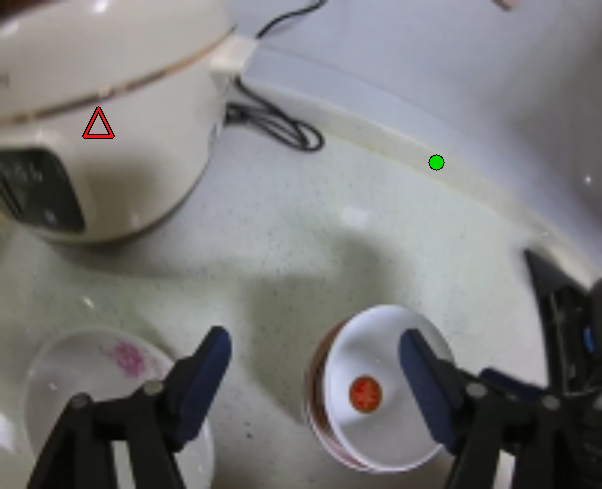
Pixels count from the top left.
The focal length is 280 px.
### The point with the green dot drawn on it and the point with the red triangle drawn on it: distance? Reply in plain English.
Close to 0.427m.

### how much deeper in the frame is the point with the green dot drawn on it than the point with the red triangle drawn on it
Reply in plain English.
Roughly 0.279m farther from the camera.

